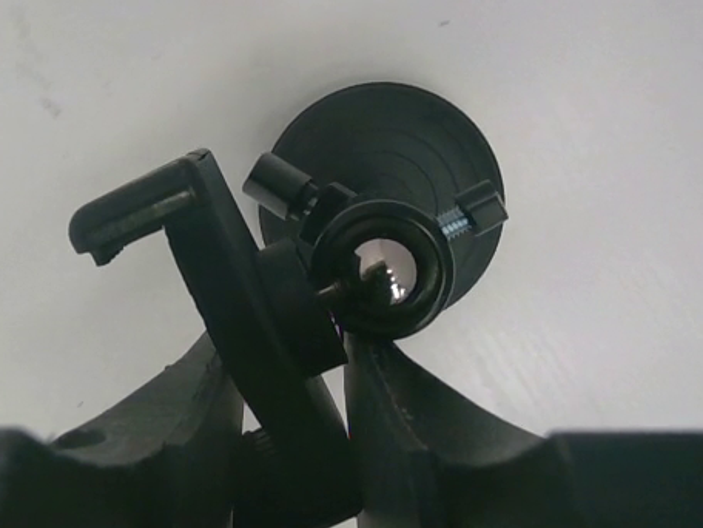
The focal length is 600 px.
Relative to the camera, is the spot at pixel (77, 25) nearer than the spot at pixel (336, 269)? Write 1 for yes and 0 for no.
0

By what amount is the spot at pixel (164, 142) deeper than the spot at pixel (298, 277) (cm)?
16.7 cm

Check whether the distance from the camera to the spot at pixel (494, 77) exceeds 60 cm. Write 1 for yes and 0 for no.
0

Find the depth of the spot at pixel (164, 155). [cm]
28.7 cm

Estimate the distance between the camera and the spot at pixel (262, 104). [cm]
28.4 cm

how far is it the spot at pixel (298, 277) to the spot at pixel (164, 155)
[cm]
19.4 cm

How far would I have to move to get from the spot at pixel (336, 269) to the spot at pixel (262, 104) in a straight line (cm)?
18.2 cm

